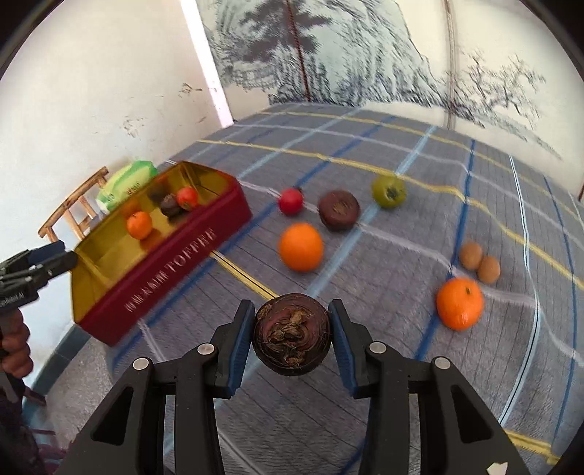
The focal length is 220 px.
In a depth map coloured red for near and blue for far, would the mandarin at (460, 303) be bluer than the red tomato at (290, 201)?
No
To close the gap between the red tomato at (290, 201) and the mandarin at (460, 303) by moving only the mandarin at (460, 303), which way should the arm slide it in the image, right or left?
Left
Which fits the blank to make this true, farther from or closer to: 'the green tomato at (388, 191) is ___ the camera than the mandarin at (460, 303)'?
Farther from
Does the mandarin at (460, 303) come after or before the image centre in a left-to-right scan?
After
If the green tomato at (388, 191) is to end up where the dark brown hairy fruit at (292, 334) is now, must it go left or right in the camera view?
Left
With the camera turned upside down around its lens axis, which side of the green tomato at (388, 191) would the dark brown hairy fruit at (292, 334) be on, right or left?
Right
